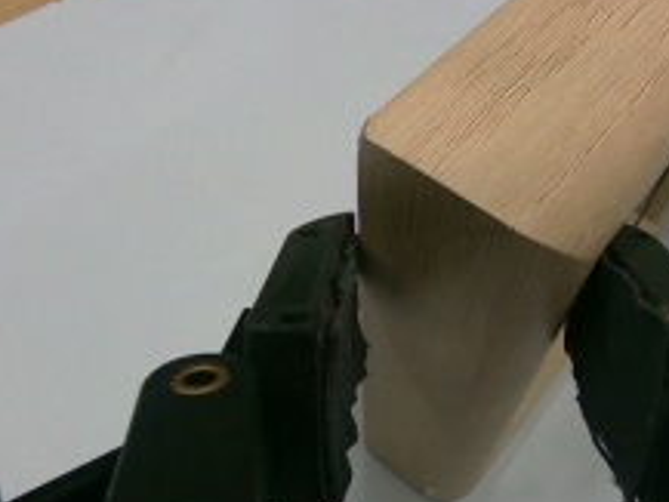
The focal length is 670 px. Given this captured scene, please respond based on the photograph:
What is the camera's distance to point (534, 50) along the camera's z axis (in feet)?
0.270

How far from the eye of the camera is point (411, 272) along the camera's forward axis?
0.090 m

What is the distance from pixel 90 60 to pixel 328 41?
0.103 m

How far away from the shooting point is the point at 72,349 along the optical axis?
213 millimetres

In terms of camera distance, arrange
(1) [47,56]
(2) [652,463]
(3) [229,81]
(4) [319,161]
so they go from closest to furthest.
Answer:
(2) [652,463], (4) [319,161], (3) [229,81], (1) [47,56]

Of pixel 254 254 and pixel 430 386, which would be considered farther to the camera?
pixel 254 254

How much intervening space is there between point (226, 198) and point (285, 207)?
0.022m

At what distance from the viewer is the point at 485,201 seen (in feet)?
0.227

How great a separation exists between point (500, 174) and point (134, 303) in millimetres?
172

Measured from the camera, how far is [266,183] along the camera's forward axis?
0.245 meters

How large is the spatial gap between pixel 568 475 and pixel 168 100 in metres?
0.207

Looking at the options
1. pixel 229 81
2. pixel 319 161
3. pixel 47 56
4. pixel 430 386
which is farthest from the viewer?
pixel 47 56

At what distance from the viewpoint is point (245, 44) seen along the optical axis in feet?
0.973

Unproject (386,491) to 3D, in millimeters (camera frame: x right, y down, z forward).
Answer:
(14, 63, 174)

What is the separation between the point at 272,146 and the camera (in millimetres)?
257

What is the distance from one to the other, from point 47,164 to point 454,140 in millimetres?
226

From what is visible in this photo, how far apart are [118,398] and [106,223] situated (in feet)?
0.227

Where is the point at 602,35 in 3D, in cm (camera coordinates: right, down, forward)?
(3.5, -2.8, 8.4)

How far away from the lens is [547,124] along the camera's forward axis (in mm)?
75

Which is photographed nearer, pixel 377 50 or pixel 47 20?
pixel 377 50

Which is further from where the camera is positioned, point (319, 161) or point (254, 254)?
point (319, 161)

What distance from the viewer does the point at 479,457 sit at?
0.135 m

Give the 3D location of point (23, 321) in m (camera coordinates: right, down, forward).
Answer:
(-0.097, 0.022, 0.221)
